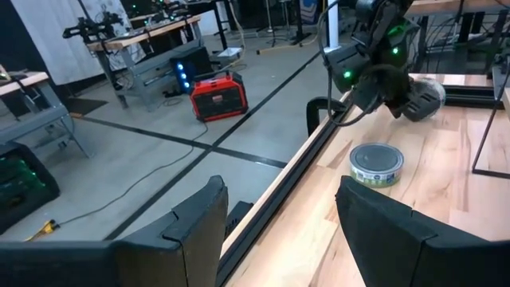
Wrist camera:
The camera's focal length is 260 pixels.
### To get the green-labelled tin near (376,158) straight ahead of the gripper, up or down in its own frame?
You'd move down.

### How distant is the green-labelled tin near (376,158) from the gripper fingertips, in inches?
Distance is 15.1 in.

